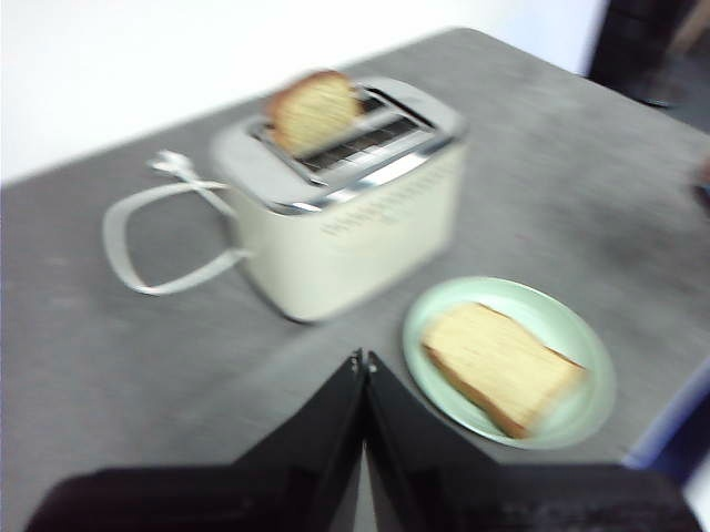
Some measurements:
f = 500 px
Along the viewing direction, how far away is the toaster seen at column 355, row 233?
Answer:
490 mm
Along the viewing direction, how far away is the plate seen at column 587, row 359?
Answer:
550 mm
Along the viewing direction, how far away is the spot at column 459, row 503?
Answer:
52 mm
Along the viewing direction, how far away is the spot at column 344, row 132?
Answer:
516 mm
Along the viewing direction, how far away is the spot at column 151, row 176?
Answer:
748 mm
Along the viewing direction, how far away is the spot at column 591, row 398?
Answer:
518 mm
